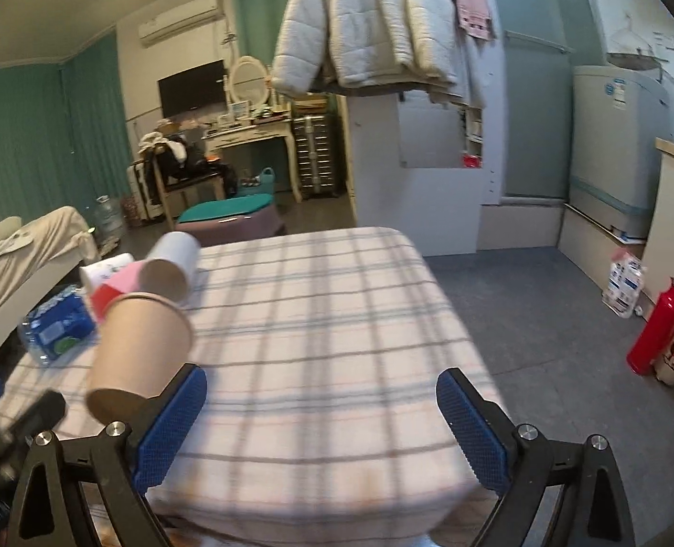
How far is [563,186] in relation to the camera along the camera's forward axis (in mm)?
1217

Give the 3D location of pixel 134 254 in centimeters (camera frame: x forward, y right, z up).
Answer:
(188.1, -155.4, 16.2)

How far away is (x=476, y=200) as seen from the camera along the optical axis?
1.262 meters

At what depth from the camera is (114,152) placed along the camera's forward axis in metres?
2.447

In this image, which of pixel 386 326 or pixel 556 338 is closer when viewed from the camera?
pixel 386 326

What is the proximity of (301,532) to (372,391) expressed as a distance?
11.6 centimetres

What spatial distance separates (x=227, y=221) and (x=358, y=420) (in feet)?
2.270

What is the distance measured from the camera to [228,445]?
16.7 cm

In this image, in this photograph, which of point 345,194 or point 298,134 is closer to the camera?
point 298,134

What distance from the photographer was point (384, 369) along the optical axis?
0.720 ft

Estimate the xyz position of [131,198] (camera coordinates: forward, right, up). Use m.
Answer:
(2.412, -2.092, 0.799)

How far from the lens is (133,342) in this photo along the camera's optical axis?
0.163 metres

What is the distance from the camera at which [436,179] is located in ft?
3.962

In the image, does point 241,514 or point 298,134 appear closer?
point 241,514

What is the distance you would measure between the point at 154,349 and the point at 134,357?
0.017 meters

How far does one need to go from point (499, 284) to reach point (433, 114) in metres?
0.997

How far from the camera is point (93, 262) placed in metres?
1.356

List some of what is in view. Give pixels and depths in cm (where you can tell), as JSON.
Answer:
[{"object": "red thermos", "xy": [655, 327]}, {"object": "cup", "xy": [138, 346], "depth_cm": 16.3}]
